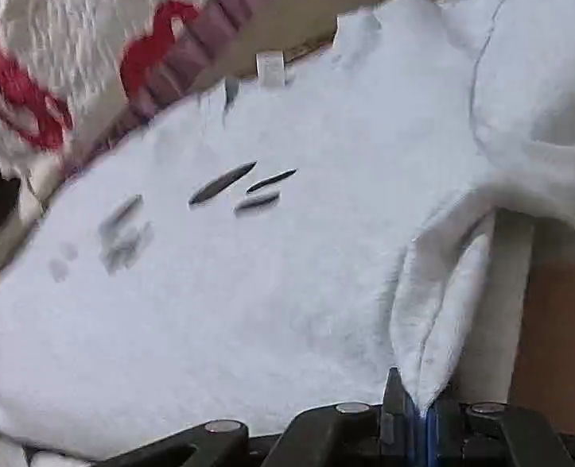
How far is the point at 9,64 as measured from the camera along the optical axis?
77.8cm

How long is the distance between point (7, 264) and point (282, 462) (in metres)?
0.840

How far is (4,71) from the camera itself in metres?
0.792

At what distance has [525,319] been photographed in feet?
0.608

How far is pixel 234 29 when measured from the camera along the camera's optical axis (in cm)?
57.6

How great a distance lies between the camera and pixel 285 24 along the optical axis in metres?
0.548

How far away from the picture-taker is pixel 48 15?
672mm

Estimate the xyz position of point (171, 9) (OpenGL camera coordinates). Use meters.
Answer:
(-0.131, 0.234, -0.588)

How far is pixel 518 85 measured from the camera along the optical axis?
0.621ft

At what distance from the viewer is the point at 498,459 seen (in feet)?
0.286

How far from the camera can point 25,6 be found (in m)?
0.676

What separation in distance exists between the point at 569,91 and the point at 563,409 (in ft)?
0.343

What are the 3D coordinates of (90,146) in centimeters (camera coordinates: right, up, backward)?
(-29.6, 12.7, -83.6)

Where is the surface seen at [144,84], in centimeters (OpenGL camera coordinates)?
(-17.9, 17.9, -69.1)

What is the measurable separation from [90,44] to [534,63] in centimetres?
61.6
